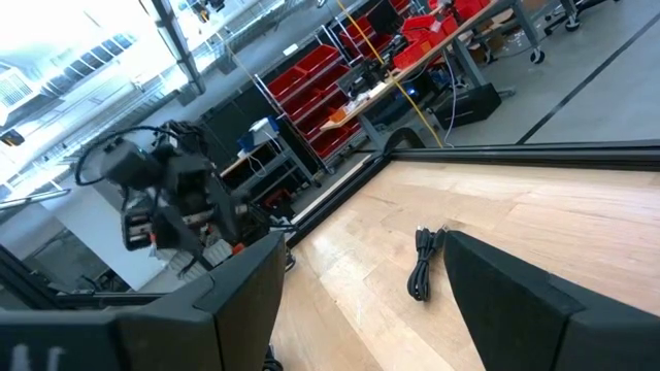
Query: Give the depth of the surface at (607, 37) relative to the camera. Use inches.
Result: approx. 101.3 in
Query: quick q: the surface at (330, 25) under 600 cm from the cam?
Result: yes
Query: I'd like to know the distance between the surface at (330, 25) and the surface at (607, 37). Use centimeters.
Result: approx. 273.4 cm
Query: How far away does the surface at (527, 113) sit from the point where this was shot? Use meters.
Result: approx. 2.377 m
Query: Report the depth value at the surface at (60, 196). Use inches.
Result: approx. 163.2 in
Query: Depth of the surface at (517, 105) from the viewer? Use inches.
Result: approx. 102.0 in
